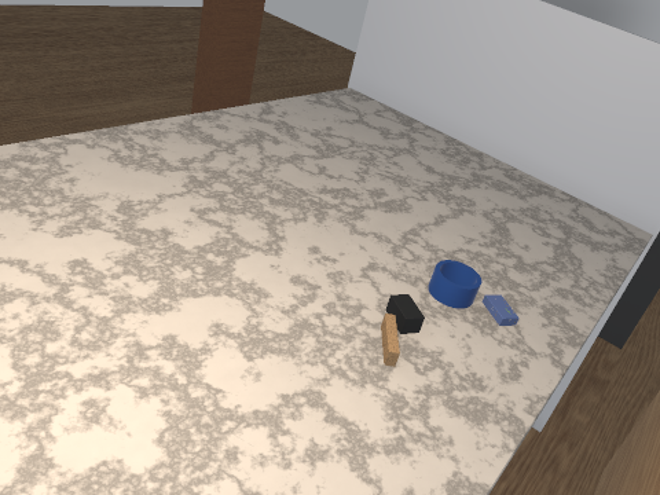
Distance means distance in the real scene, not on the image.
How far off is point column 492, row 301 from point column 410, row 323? 219 millimetres.
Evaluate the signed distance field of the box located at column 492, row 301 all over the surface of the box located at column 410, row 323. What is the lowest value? 180 millimetres.
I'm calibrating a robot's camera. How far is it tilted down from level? 32 deg.
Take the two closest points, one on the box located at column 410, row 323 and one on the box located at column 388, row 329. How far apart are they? 11 millimetres.
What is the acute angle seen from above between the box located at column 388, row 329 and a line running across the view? 89 deg.
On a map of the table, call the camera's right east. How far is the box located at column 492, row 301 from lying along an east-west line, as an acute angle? 74 deg.
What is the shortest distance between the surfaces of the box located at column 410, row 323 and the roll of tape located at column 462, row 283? 85 millimetres.
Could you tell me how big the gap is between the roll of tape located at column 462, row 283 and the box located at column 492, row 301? 18 millimetres.
